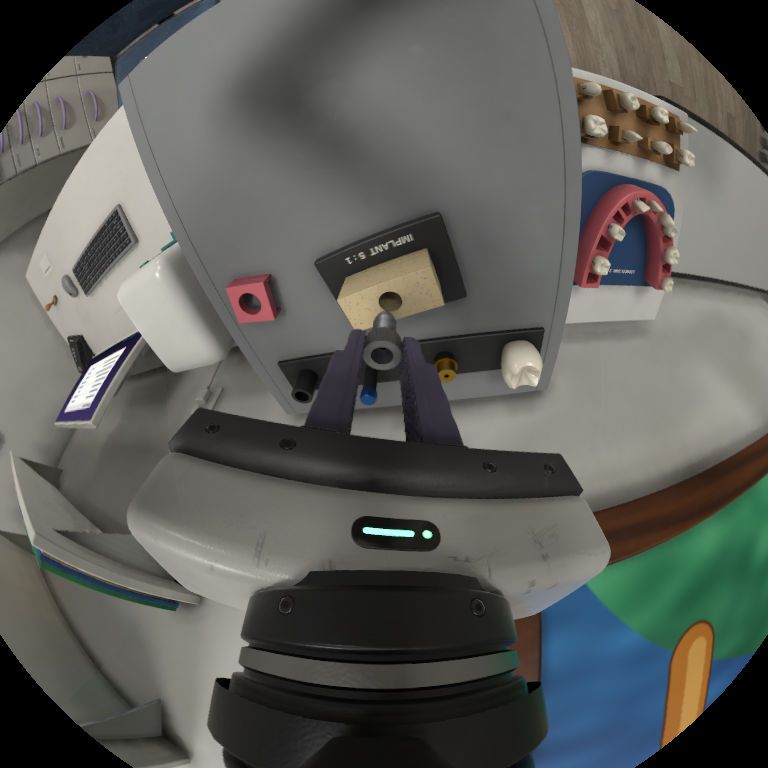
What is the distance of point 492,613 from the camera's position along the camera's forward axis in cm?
3.4

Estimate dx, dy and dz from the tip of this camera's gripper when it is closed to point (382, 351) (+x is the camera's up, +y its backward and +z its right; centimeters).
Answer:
(-0.2, -0.4, 0.0)

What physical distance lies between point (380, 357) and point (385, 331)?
23mm

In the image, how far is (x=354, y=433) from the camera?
45.7 cm

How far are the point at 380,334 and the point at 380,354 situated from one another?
2.3 centimetres

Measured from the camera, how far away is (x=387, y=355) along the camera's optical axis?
21.1 centimetres

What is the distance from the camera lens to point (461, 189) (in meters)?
0.211

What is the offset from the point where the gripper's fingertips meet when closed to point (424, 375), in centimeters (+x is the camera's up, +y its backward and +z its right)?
(-2.3, 6.0, 2.3)

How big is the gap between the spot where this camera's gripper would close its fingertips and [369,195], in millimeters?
156

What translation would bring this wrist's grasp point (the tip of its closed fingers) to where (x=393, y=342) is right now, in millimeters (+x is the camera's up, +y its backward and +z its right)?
(2, 15, 8)

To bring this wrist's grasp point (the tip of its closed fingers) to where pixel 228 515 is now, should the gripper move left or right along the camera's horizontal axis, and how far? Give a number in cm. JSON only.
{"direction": "left", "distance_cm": 3.2}

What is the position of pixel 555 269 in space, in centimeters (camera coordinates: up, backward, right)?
(13.2, -25.8, 19.8)

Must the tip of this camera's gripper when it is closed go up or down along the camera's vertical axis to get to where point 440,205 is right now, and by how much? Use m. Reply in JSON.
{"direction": "up", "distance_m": 0.146}

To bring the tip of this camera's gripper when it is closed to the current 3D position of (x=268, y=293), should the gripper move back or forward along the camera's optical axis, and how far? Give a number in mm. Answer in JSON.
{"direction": "forward", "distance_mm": 82}

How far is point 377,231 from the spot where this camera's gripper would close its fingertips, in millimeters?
135

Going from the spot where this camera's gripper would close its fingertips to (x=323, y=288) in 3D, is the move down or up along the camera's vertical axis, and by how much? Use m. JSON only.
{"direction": "up", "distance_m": 0.084}

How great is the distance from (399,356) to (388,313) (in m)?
0.046

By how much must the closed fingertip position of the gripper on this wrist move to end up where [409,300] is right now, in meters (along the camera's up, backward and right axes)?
(0.047, -0.032, 0.024)

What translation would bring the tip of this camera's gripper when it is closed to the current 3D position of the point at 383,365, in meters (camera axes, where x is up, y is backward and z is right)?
(-0.013, 0.001, 0.001)

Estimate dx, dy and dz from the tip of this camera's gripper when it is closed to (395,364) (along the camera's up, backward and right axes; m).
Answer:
(-0.013, 0.002, 0.010)
